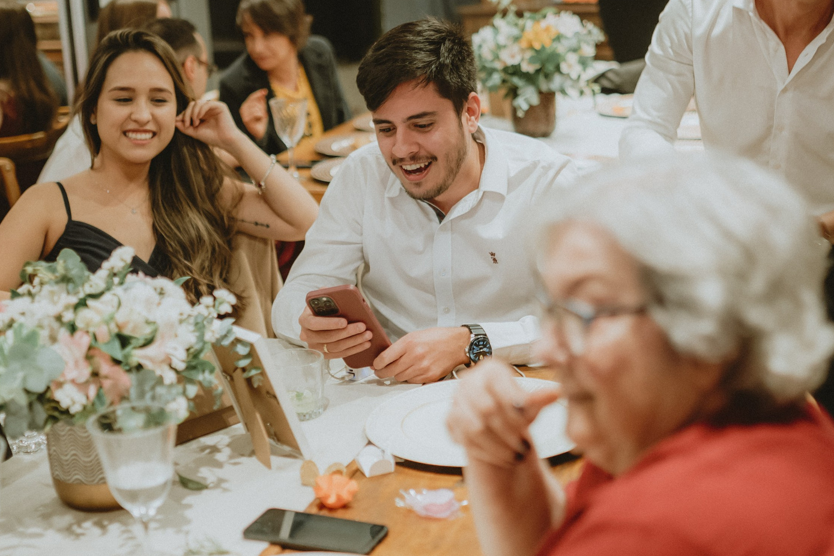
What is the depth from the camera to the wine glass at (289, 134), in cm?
376.3
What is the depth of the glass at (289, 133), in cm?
376.3
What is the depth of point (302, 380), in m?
2.075
